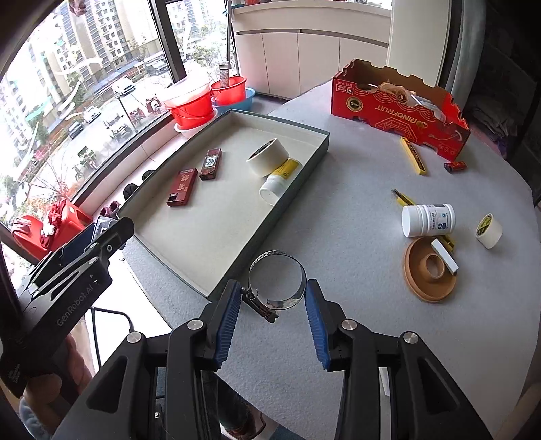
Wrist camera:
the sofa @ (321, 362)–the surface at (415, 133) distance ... No sofa in view
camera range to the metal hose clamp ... 12 cm
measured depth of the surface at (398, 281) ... 21 cm
